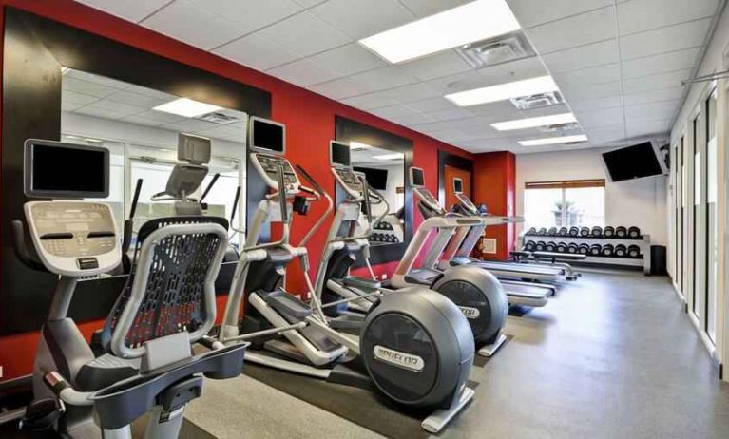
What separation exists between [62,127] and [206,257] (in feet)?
7.20

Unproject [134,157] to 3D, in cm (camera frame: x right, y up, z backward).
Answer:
(-217, 59, -355)

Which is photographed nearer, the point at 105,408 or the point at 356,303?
the point at 105,408

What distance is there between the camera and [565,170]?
9805 mm

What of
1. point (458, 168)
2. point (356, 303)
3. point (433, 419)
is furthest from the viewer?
point (458, 168)

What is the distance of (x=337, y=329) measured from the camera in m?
3.92

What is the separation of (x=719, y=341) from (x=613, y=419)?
5.00 feet

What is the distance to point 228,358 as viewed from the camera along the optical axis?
5.20 ft

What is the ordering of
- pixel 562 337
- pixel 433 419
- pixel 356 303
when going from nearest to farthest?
pixel 433 419 < pixel 562 337 < pixel 356 303

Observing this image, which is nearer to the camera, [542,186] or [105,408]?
[105,408]

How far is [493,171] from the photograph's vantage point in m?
9.92

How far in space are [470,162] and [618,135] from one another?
3.31 metres

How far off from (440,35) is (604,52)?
1.74 meters

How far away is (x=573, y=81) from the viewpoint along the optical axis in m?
4.61

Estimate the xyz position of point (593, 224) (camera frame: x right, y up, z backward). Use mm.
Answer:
(5843, -133, -9602)

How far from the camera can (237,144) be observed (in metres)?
4.22

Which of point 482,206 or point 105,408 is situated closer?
point 105,408

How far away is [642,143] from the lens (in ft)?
25.2

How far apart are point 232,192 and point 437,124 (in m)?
4.11

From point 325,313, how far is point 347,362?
1.42 meters

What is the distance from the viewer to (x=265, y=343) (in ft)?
11.5

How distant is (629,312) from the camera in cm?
507

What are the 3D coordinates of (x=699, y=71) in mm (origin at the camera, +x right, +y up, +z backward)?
(3632, 1604, -4086)
